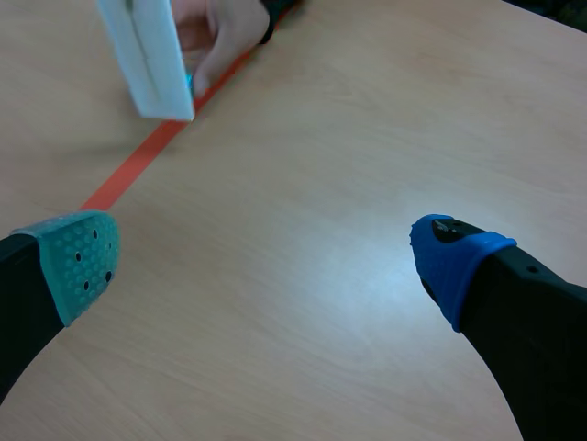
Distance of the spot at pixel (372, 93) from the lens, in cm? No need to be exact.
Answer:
Somewhere near 40cm.
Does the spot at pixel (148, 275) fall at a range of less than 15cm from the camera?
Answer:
No.
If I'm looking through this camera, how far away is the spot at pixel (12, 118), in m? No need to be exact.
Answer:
The camera is 0.33m from the spot at pixel (12, 118).
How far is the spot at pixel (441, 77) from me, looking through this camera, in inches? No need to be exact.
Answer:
Close to 17in.
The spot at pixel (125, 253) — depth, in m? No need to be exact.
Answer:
0.29m, roughly.
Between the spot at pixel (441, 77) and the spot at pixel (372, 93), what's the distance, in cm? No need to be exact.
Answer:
roughly 9cm
